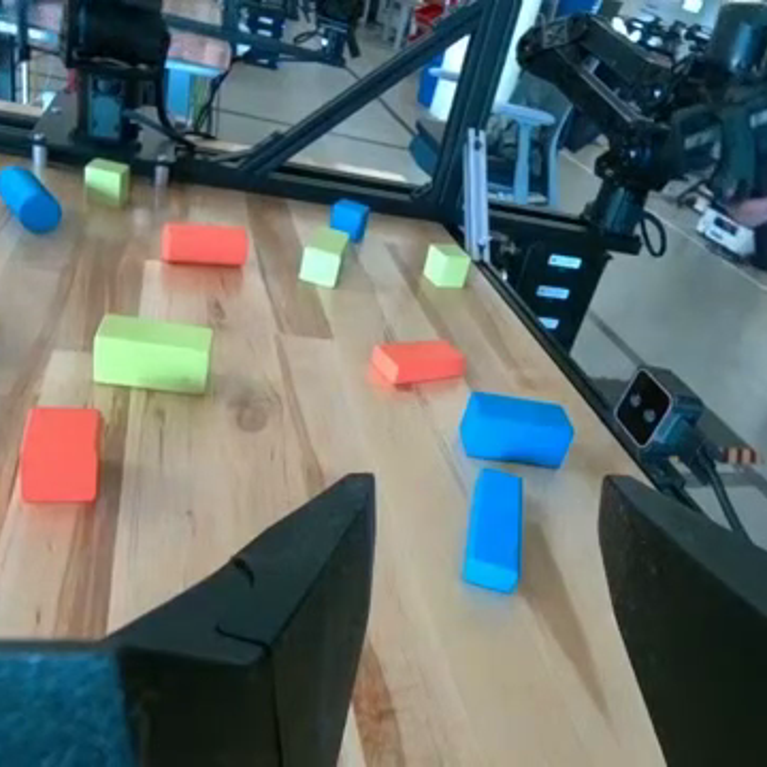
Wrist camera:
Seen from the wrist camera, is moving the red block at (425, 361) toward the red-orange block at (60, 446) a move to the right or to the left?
left

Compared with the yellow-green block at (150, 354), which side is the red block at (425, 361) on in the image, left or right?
right

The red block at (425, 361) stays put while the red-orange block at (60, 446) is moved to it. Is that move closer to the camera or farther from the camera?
farther

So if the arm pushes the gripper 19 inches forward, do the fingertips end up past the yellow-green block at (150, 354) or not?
yep

